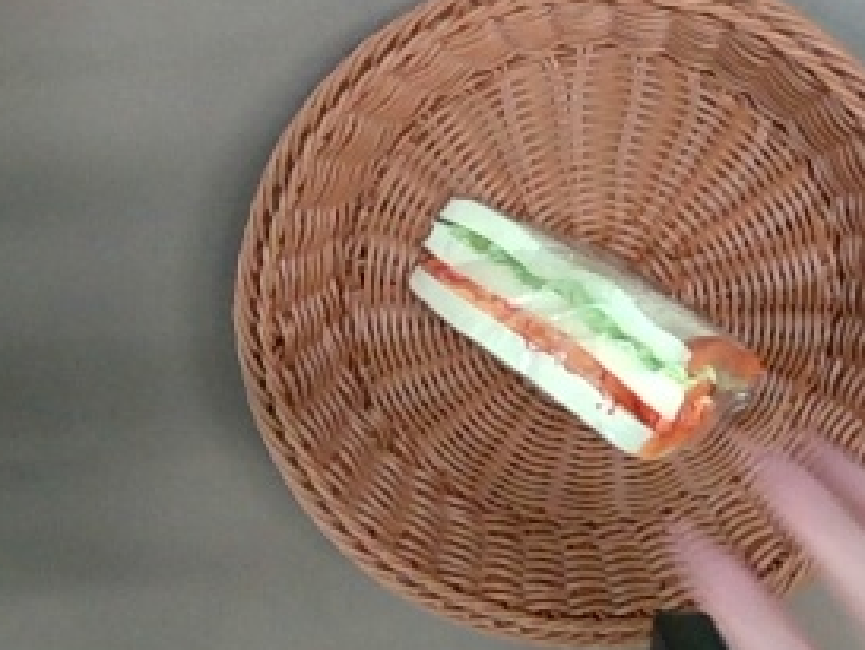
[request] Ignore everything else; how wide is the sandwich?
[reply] Approximately 52 millimetres.
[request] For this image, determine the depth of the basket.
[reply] Somewhere near 557 millimetres.
